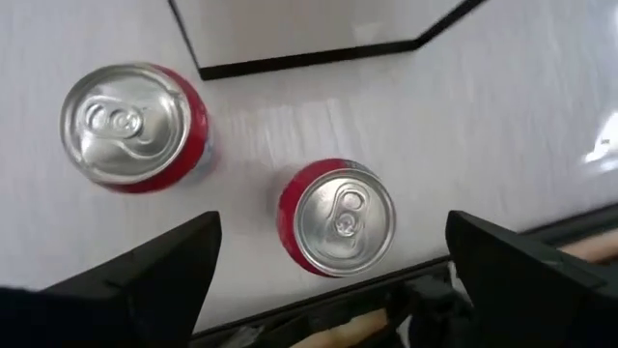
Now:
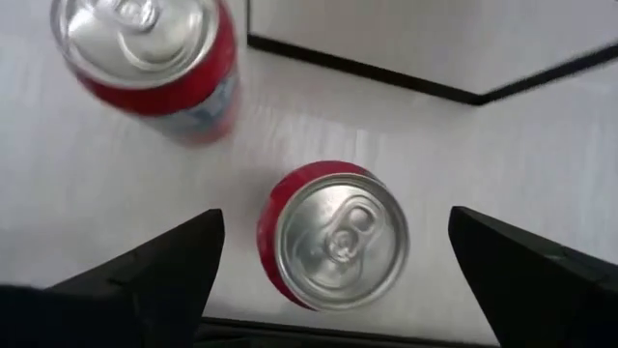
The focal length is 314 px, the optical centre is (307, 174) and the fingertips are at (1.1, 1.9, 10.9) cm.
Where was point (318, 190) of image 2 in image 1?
[315, 191]
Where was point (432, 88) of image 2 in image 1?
[370, 50]
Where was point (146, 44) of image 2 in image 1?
[142, 141]
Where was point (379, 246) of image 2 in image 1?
[376, 213]
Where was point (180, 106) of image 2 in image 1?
[184, 172]
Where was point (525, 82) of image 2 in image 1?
[453, 14]
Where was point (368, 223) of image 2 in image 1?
[359, 201]
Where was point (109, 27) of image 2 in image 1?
[111, 142]
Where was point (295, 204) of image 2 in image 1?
[303, 209]
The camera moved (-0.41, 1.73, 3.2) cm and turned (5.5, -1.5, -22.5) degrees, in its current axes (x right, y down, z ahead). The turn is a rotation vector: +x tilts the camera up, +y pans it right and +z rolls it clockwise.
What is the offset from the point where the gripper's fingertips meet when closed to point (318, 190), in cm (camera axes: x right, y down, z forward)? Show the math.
In image 1: (315, 191)
Lens distortion: small
With the camera's turn undone = (315, 191) rotated by (-5.5, 1.5, 22.5) degrees = (310, 224)
Shift in y = 224 − 190 = 34 px
Pixels from centre = 224 − 174 = 50 px
Depth = (focal length × move down − pixels from centre × move ahead) / shift = (314 × 1.73 − 50 × 3.2) / 34 = (543.22 − 160) / 34 = 383.22 / 34 = 11.3 cm
Right of the camera = (x − centre x) × depth / focal length = (318 − 307) × 11.3 / 314 = 0.4 cm
Down from the camera = (y − centre y) × depth / focal length = (190 − 174) × 11.3 / 314 = 0.6 cm
Offset = (right, down, depth) − fingertips = (0.4, 0.6, 11.3) − (1.1, 1.9, 10.9) = (-0.7, -1.3, 0.4) cm
If I closed now, would that point be between the fingertips? maybe
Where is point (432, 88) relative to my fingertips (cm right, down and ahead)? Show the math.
In image 1: (370, 50)
Lens distortion: small
With the camera's turn undone = (370, 50) rotated by (-5.5, 1.5, 22.5) degrees = (413, 116)
Shift in y = 116 − 88 = 28 px
Pixels from centre = 116 − 174 = -58 px
Depth = (focal length × move down − pixels from centre × move ahead) / shift = (314 × 1.73 − (-58) × 3.2) / 28 = (543.22 − (-185.6)) / 28 = 728.82 / 28 = 26.0 cm
Right of the camera = (x − centre x) × depth / focal length = (432 − 307) × 26.0 / 314 = 10.4 cm
Down from the camera = (y − centre y) × depth / focal length = (88 − 174) × 26.0 / 314 = -7.1 cm
Offset = (right, down, depth) − fingertips = (10.4, -7.1, 26.0) − (1.1, 1.9, 10.9) = (9.3, -9.0, 15.1) cm
If I closed now, would that point be between the fingertips? no
